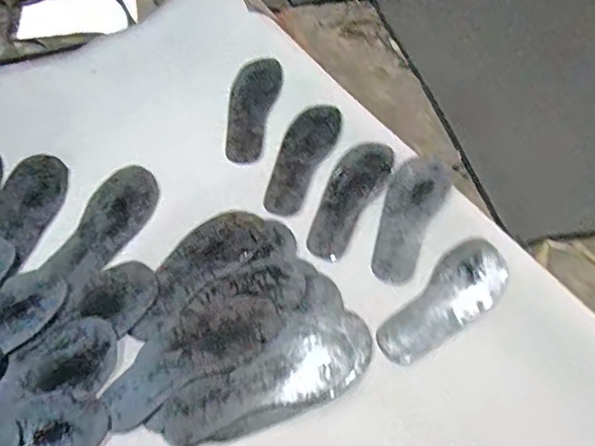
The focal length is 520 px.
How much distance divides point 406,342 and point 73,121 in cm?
73.4

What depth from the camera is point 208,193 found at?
0.82 m

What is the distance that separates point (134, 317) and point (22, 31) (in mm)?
716

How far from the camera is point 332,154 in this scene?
34.59 inches

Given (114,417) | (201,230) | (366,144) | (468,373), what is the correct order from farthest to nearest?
(366,144) > (201,230) > (468,373) > (114,417)

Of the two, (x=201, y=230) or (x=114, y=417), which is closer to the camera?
(x=114, y=417)

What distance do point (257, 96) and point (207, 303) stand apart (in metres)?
0.41

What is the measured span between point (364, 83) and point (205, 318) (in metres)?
0.58

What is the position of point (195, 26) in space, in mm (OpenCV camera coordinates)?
(-198, -381, 1003)

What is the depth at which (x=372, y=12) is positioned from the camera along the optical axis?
1.12m

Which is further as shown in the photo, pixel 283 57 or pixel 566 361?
pixel 283 57

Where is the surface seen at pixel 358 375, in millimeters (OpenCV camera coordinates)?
(80, 199, 683)

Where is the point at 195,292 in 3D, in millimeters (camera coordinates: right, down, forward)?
(-142, 96, 723)

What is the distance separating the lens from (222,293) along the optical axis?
725 mm

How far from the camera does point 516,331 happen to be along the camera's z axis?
28.90 inches

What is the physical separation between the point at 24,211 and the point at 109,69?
0.36 m

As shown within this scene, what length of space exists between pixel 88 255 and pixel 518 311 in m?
0.62

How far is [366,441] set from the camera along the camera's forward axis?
64.4 cm

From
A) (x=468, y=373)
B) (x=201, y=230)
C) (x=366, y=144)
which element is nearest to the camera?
(x=468, y=373)

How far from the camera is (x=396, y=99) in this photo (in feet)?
3.33

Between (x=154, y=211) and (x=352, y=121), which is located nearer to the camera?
(x=154, y=211)

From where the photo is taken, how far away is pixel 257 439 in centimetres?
61.8

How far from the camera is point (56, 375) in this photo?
25.52 inches
